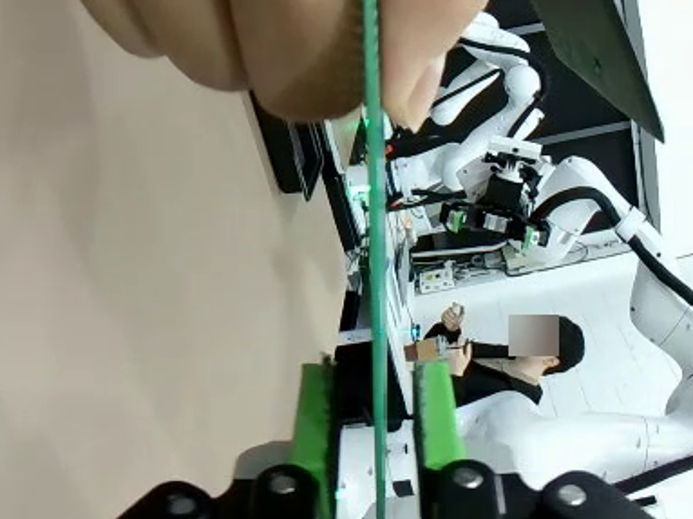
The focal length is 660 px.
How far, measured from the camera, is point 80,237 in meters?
0.319

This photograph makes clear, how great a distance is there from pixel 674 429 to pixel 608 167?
4.343 meters

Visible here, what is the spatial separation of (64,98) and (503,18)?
454.7cm

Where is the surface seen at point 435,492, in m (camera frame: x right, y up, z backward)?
(0.015, -0.040, -0.107)

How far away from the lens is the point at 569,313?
4454 millimetres

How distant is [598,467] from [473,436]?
0.612 ft

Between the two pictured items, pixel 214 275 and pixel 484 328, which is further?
pixel 484 328

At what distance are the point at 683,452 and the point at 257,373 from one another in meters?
0.639

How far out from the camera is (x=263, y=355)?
0.565m

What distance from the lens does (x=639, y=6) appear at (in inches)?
155.45

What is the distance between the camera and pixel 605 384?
3.788 metres

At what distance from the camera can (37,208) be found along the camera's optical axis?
0.285 meters

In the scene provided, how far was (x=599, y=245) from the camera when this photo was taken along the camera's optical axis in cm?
488.5

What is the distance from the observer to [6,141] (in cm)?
26.7

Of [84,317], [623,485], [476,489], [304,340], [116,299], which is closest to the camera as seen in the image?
[476,489]

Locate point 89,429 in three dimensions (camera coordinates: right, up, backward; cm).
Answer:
(-12.4, -8.3, -29.3)

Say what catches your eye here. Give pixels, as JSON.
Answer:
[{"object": "PCB", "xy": [379, 234]}]

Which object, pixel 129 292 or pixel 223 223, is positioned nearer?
pixel 129 292
